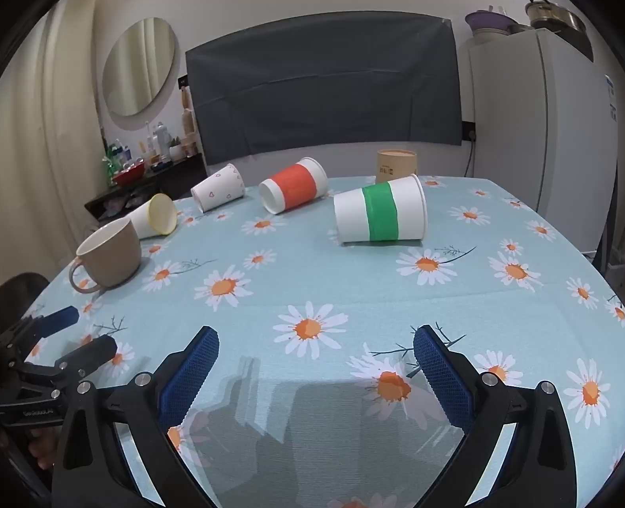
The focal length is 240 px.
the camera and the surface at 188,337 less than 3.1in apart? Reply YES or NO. NO
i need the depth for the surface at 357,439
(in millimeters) 101mm
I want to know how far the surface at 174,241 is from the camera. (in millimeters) 342mm
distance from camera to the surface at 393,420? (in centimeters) 10.7cm
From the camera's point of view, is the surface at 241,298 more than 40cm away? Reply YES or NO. NO
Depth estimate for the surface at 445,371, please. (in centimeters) 7.3cm
